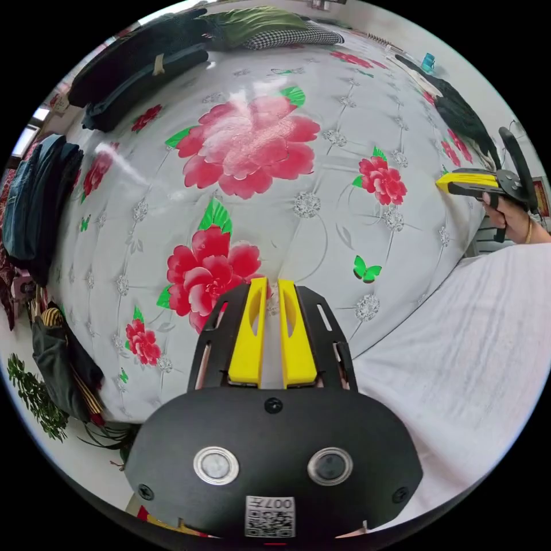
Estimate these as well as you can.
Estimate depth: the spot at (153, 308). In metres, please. 0.19
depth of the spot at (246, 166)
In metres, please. 0.17
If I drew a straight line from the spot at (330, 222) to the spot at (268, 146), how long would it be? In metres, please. 0.13
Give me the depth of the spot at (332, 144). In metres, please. 0.17
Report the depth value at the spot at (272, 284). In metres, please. 0.18
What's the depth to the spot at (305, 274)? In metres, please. 0.18
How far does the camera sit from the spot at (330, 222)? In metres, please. 0.18
